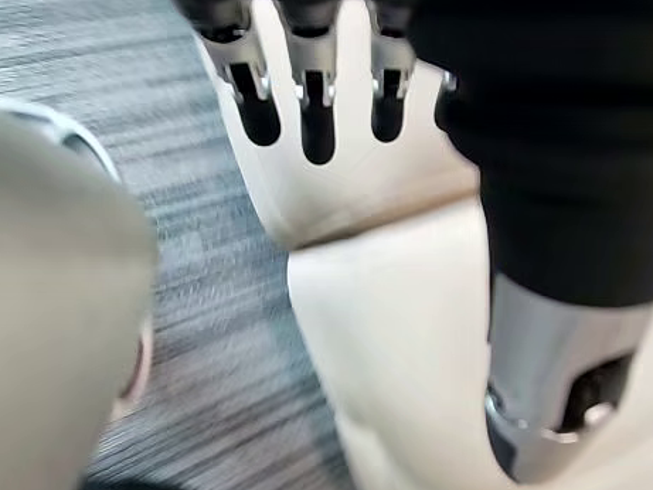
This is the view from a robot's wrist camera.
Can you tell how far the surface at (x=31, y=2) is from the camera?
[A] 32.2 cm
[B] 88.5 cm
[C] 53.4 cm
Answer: [C]
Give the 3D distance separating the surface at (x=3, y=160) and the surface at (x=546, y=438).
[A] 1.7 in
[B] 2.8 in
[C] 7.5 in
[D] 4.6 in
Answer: [C]
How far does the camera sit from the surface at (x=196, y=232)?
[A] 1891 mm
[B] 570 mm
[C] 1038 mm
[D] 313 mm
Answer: [B]
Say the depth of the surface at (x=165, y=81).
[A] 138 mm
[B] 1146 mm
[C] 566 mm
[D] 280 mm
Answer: [C]
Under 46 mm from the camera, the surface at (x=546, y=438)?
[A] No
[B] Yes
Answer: [A]
